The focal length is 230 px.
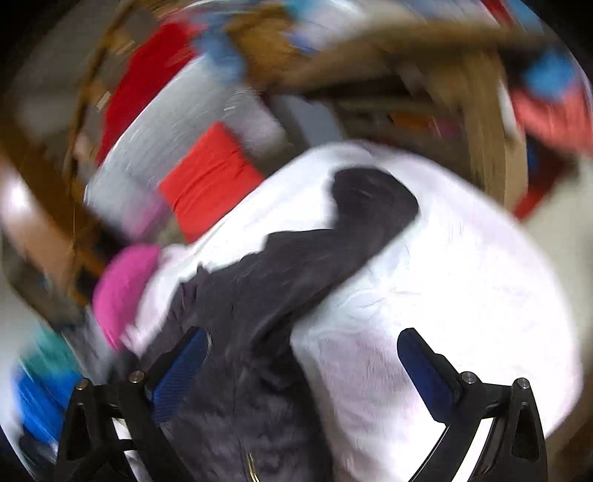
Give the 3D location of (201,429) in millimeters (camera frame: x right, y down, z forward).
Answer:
(-150, 255, 248)

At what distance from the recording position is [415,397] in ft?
0.55

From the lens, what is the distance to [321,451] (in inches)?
6.64

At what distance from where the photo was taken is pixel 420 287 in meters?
0.24

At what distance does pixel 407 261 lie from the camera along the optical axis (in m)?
0.26

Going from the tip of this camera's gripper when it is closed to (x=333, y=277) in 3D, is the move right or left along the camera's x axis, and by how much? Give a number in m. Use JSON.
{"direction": "right", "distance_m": 0.030}

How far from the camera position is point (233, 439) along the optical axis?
8.55 inches

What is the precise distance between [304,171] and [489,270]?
51.4cm

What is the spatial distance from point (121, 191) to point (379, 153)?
1140 millimetres

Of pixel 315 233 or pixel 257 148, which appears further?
pixel 257 148

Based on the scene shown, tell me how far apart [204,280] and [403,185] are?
1.472 ft

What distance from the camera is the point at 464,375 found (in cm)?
6.3

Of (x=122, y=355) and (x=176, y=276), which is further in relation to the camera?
(x=176, y=276)

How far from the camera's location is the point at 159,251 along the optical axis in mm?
666

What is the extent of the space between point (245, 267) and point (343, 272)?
9.29 inches

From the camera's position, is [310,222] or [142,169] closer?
[310,222]

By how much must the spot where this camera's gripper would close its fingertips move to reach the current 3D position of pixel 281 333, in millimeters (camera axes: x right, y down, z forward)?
(-25, 57, 153)

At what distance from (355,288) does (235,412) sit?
0.23m

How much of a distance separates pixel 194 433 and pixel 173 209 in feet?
2.95

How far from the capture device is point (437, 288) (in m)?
0.22

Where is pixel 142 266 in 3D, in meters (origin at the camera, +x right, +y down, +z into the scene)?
(-0.529, 0.018, 0.633)

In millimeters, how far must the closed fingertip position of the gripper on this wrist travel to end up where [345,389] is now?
141

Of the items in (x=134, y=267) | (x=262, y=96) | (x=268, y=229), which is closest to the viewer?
(x=268, y=229)

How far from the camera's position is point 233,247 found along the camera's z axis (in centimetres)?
54.3

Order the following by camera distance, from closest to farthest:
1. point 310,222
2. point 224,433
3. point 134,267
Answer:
point 224,433 < point 310,222 < point 134,267

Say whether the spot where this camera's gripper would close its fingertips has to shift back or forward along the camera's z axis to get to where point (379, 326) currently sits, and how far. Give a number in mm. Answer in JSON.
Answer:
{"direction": "forward", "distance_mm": 109}

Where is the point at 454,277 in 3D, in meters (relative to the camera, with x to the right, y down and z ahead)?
(0.175, 0.019, 0.216)
